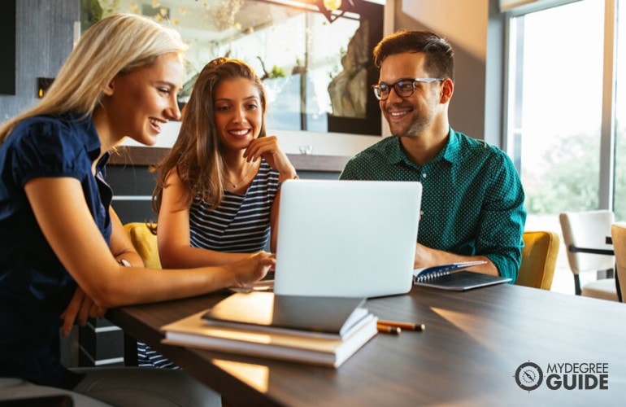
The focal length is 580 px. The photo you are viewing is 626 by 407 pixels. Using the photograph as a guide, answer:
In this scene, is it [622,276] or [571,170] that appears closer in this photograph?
[622,276]

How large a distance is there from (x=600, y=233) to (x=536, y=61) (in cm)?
168

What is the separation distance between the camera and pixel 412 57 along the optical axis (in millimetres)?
2041

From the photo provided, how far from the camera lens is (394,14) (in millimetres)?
5367

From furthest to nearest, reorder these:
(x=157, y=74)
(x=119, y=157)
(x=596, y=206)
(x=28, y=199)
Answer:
(x=596, y=206) → (x=119, y=157) → (x=157, y=74) → (x=28, y=199)

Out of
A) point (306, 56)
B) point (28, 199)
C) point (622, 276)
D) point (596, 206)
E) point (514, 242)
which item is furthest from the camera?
point (306, 56)

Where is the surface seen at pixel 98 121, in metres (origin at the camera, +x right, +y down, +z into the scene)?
(-0.48, -0.18, 1.29)

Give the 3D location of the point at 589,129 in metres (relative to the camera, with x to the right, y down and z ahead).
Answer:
(1.99, -0.54, 4.16)

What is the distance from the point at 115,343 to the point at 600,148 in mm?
3417

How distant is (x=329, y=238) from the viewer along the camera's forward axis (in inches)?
42.9

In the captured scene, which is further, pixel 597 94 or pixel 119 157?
pixel 597 94

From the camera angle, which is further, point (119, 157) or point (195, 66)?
point (195, 66)

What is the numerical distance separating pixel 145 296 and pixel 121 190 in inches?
86.8

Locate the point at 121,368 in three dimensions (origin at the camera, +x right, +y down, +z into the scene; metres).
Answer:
(-0.42, 0.36, 1.27)

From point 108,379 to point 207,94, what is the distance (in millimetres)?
938

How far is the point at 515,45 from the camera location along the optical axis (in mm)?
4609

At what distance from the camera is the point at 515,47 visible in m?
4.61

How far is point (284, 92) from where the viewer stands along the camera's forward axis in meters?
4.75

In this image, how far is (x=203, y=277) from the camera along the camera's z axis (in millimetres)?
1140

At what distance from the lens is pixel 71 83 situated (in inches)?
48.0

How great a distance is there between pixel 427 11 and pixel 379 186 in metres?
4.33

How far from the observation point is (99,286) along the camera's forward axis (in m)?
1.05

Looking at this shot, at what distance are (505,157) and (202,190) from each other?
3.35 feet
